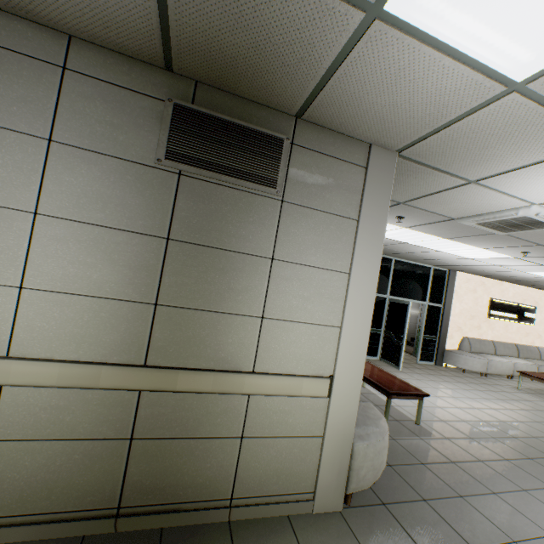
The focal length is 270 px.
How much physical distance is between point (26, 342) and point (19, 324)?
0.43 feet

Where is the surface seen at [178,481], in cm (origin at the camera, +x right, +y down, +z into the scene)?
(-70, 159, 206)

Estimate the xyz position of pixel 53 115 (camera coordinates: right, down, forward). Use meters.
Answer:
(-1.43, -1.03, 1.78)

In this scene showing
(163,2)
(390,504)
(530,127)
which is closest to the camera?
(163,2)

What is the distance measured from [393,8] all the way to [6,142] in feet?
7.62

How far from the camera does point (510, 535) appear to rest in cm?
248

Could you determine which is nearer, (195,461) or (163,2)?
(163,2)

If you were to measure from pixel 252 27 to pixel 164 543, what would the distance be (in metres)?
3.33

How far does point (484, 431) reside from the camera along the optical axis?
15.1 ft

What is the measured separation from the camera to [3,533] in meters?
1.73

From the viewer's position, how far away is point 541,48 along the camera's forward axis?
1.35 m

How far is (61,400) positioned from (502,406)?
8.11 meters

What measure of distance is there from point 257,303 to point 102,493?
1.72 metres

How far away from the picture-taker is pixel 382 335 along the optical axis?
866 centimetres

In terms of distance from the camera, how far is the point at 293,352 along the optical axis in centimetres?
231

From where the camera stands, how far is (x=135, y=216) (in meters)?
1.93

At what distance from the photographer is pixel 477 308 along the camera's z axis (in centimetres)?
972

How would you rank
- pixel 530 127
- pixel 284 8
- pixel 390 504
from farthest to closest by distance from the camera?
pixel 390 504 > pixel 530 127 > pixel 284 8

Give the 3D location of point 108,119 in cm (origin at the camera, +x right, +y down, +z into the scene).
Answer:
(-112, -105, 187)

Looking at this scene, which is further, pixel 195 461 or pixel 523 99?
pixel 195 461

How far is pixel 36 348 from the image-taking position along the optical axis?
1.78 metres

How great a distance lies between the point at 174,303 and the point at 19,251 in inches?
39.5

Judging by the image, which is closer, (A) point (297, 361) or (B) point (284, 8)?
(B) point (284, 8)
